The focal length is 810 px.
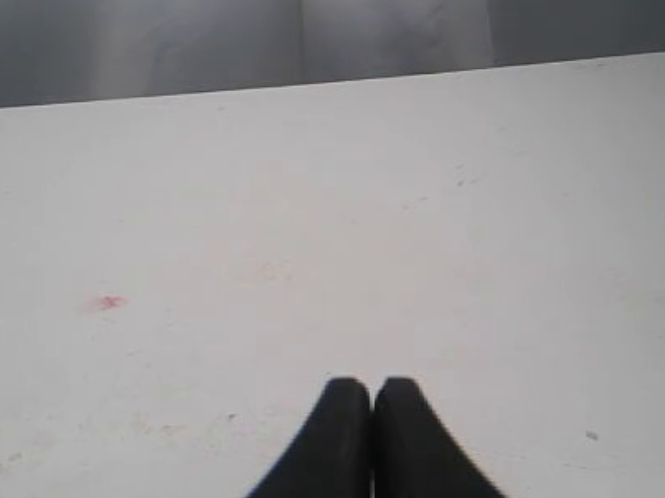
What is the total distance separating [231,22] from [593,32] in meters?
0.370

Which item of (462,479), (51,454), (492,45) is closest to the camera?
(462,479)

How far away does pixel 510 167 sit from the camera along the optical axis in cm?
54.7

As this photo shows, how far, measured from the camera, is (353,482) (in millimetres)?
88

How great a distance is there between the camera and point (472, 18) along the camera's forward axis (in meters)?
0.820

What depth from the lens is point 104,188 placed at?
582 mm

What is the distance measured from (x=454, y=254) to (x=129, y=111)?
355mm

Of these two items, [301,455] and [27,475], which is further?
[27,475]

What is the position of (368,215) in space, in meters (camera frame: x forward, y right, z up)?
(0.514, 0.023, 0.021)

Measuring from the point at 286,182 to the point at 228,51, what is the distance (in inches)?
13.91

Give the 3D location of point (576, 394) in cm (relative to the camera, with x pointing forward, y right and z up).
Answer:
(36.5, 11.1, -6.6)

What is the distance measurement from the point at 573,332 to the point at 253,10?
56.4 cm

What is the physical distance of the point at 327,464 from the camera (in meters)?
0.090

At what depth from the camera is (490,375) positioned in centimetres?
38.2

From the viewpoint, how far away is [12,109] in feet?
2.372

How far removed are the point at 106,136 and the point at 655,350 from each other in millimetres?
453

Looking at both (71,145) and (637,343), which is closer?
(637,343)

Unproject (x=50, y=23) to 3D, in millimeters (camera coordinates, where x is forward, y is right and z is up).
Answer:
(860, -291, 233)

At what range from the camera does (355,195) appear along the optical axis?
53.8 cm

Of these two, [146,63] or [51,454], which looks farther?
[146,63]

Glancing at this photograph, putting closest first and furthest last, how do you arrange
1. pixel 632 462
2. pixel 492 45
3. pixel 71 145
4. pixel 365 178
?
pixel 632 462 < pixel 365 178 < pixel 71 145 < pixel 492 45

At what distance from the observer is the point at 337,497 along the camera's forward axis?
3.26 inches

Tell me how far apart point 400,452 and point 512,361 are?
0.308 metres
